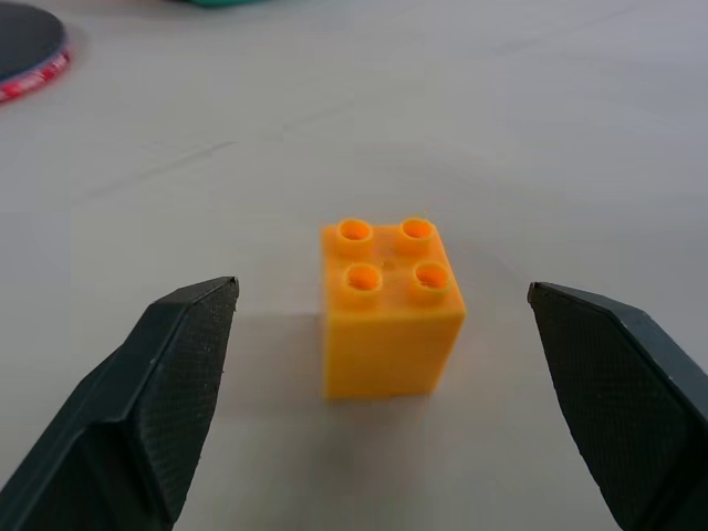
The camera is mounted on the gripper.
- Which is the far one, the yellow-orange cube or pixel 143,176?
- Pixel 143,176
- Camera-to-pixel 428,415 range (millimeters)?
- 118 millimetres
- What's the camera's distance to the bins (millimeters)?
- Not found
